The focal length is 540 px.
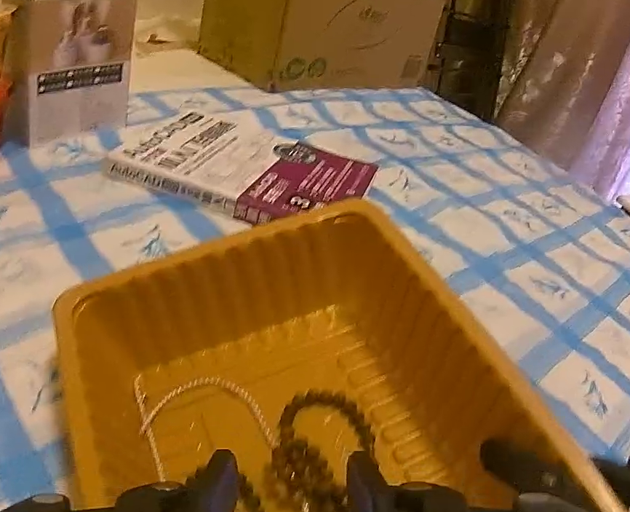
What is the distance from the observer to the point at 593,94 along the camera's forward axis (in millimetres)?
1591

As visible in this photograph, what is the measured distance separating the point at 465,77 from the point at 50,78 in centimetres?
154.2

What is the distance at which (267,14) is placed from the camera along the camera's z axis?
85.1 centimetres

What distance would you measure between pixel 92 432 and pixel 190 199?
325 mm

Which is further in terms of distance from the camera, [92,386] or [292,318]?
[292,318]

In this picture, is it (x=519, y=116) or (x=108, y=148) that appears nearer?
(x=108, y=148)

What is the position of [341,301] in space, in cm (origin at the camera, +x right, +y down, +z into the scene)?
(1.8, 3.2, 37.6)

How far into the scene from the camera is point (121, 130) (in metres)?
0.635

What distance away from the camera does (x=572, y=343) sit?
1.581 ft

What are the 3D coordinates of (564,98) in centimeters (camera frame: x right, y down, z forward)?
(85.4, -56.4, 168.4)

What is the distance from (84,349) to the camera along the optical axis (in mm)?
279

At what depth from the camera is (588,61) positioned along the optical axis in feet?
5.146

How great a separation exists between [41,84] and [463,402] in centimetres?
54.0

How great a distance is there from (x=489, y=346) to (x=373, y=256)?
0.355 ft

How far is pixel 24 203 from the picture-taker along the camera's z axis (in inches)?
18.46

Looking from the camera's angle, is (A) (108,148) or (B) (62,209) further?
(A) (108,148)

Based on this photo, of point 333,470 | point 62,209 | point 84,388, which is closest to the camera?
point 84,388

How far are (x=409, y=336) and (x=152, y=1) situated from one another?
44.99 inches

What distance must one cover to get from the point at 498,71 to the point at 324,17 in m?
1.220

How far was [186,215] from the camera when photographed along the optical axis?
19.97 inches

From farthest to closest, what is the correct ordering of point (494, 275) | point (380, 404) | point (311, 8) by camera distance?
1. point (311, 8)
2. point (494, 275)
3. point (380, 404)

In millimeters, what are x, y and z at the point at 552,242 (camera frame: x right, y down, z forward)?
(310, -24, 664)

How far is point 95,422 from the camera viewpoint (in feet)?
0.790
